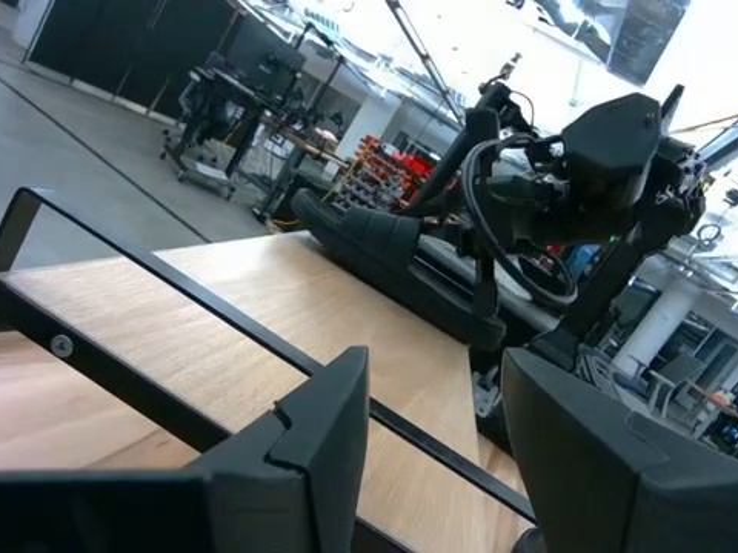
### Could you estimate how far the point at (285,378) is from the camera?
21.7 cm

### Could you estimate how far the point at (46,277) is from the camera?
19.0 cm

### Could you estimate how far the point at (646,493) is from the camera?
5.4 cm

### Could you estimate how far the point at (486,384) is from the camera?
84.6 cm

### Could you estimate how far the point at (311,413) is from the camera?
7.3 cm

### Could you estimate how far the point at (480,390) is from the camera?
81.5 cm

